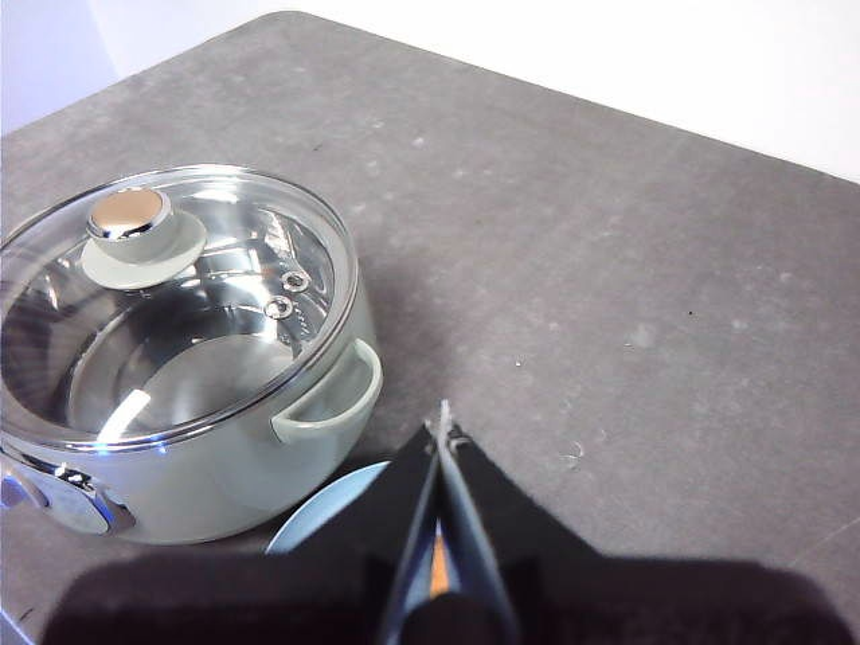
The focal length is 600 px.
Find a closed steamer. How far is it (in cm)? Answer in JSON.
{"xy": [202, 442], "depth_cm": 30.8}
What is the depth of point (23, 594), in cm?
38.4
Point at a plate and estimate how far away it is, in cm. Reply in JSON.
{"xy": [317, 508], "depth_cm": 40.1}
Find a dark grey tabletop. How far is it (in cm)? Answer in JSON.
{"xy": [606, 242], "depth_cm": 59.9}
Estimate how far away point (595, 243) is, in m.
0.599
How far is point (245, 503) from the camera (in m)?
0.362
